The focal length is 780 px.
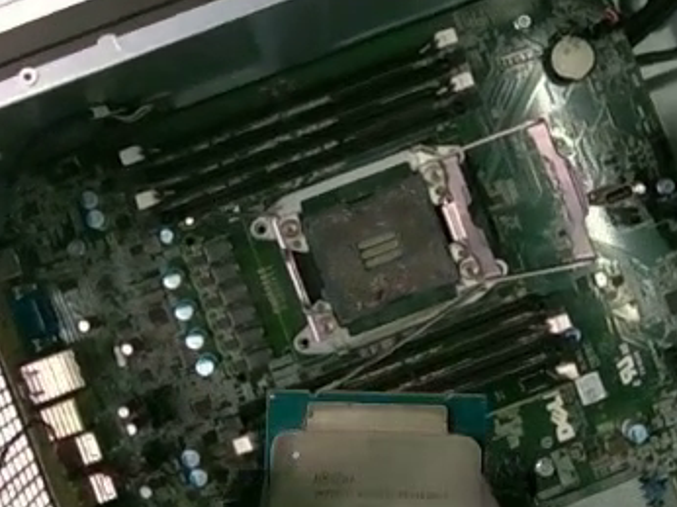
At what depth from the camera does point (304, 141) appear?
35.3cm

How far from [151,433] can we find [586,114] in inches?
9.76

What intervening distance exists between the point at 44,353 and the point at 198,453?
0.08m

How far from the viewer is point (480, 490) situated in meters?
0.16

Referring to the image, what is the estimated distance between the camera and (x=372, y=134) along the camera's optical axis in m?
0.35

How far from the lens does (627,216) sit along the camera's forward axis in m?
0.36

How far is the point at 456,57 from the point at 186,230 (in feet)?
0.47

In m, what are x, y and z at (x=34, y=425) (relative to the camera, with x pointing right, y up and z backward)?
(-0.127, -0.072, -0.327)

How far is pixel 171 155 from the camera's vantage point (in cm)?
34.9

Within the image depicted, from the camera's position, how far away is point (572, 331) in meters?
0.35

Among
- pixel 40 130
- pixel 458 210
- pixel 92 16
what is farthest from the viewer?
pixel 458 210

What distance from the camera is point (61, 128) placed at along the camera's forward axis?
30.1 cm

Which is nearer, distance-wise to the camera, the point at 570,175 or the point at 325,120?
the point at 570,175

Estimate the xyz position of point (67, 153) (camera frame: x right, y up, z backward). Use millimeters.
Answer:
(-124, 46, -351)

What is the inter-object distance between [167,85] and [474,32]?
14.3 centimetres

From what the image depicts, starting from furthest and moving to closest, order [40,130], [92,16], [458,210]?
1. [458,210]
2. [40,130]
3. [92,16]

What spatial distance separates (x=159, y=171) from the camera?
1.142 ft

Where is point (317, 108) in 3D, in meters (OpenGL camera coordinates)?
(-0.009, 0.066, -0.351)

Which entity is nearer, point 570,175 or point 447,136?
point 570,175

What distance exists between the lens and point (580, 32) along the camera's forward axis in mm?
356

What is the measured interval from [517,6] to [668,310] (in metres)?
0.16

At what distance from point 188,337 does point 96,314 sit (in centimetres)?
4.5
